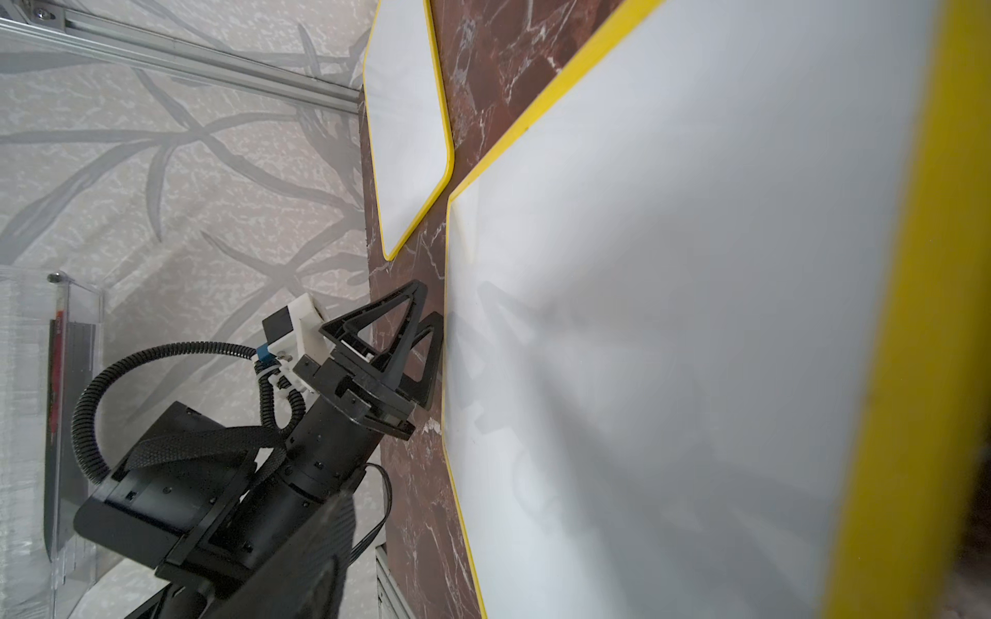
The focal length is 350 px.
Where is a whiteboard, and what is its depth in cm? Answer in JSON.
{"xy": [669, 239], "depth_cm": 14.0}
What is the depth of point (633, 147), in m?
0.151
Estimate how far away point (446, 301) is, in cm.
32.1
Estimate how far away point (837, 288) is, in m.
0.102
